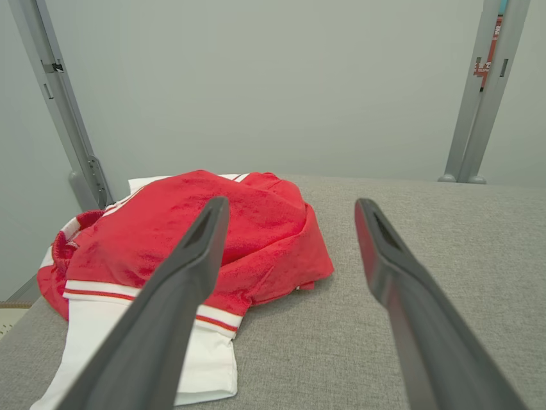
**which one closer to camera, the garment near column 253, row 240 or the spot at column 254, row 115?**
the garment near column 253, row 240

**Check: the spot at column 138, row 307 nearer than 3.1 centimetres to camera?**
no

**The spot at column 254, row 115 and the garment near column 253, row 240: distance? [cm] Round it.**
about 55 centimetres

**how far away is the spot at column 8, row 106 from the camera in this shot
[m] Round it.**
about 0.62 metres

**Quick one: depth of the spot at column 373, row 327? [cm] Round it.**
about 25 centimetres

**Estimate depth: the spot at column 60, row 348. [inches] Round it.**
about 10 inches

